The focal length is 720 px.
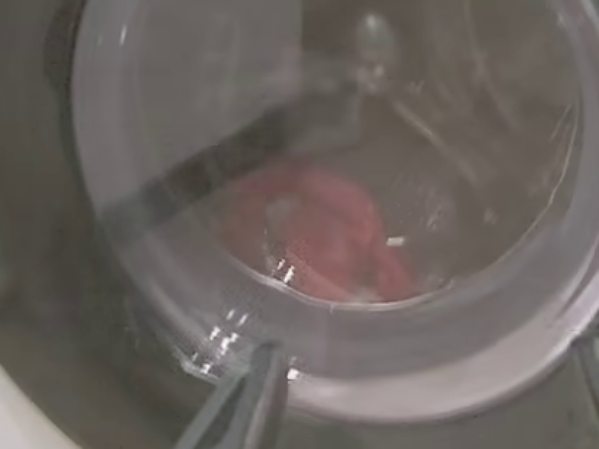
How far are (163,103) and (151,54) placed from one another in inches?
1.13

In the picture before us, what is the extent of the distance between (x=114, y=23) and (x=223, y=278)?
0.166 meters

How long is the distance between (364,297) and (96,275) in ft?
0.540

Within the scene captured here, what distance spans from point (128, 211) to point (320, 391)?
0.539 feet

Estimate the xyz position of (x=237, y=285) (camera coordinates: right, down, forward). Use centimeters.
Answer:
(-3.9, 4.1, 48.9)

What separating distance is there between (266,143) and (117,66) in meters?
0.089

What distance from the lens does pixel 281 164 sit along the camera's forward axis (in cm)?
45.1

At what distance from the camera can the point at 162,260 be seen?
18.60 inches

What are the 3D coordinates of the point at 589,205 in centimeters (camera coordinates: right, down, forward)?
(16.9, -1.2, 40.1)

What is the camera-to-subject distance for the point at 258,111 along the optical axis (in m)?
0.434

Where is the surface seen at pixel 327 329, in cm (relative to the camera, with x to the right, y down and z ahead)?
(1.9, 7.1, 49.2)

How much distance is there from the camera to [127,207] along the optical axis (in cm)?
45.5

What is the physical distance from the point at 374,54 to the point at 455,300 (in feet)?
0.553

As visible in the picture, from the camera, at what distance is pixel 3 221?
432 millimetres

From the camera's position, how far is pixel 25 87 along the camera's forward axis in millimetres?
408

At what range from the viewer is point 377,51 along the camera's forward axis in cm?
40.5

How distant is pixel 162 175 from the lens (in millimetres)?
454

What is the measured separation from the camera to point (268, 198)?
463mm
